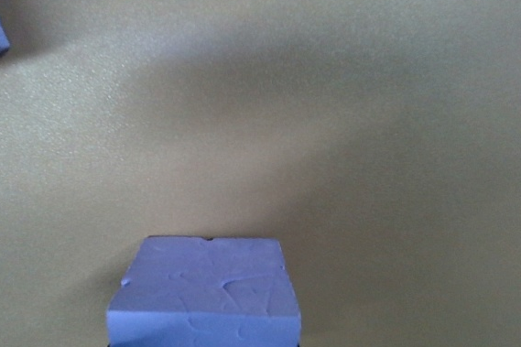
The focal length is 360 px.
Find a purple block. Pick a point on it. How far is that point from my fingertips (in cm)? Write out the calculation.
Where the fingertips would meet: pixel (208, 344), depth: about 16.4 cm
Purple block: pixel (204, 319), depth: about 10.9 cm
Forward = object depth - fingertip depth = 10.9 - 16.4 = -5.5 cm
Right of the fingertips: about 0.2 cm
Down from the fingertips: about -2.8 cm
Distance = sqrt(forward^2 + right^2 + down^2) = sqrt((-5.5)^2 + 0.2^2 + (-2.8)^2) = 6.2 cm
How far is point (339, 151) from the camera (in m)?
0.152
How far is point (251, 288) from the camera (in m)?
0.123
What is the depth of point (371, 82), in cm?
14.4
